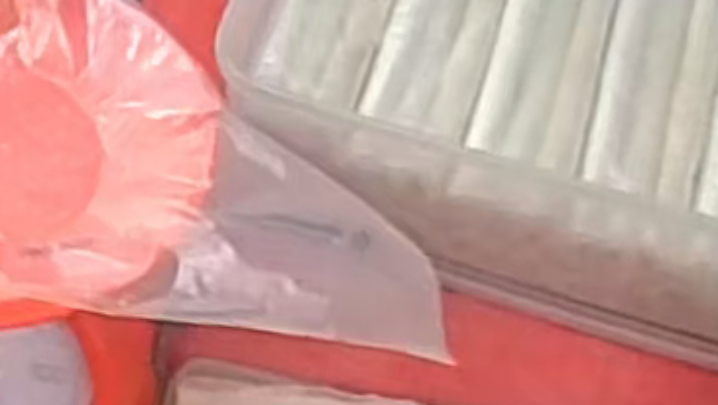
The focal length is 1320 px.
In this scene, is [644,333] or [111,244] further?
[644,333]

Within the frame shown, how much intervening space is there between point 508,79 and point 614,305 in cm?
12.2

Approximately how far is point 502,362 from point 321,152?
13.9cm

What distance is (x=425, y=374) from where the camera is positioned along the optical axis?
658mm

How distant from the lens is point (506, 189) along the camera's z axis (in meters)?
0.627

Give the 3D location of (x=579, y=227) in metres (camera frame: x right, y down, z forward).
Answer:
(0.101, 0.011, 0.630)

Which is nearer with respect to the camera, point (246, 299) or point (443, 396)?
point (246, 299)

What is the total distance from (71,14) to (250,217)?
12.9 cm

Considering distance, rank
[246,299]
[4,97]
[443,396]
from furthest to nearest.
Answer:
[443,396] > [4,97] > [246,299]

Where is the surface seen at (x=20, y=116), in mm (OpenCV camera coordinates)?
(-139, -35, 531)

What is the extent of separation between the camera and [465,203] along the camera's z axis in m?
0.631

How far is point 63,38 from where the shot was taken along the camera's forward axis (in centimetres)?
54.8

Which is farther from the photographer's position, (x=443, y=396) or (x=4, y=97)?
(x=443, y=396)

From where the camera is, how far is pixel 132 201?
50.1 centimetres

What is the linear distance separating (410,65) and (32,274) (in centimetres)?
25.7

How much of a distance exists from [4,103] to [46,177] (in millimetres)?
43

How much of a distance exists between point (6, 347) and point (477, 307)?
244 mm

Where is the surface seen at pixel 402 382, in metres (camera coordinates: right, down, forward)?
(0.020, 0.088, 0.655)

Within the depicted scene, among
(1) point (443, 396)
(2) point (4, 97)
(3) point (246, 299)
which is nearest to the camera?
(3) point (246, 299)

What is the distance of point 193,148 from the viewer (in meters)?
0.513

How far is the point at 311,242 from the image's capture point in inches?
19.76

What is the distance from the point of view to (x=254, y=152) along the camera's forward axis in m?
0.515

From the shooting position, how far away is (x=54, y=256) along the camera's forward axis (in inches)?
19.37
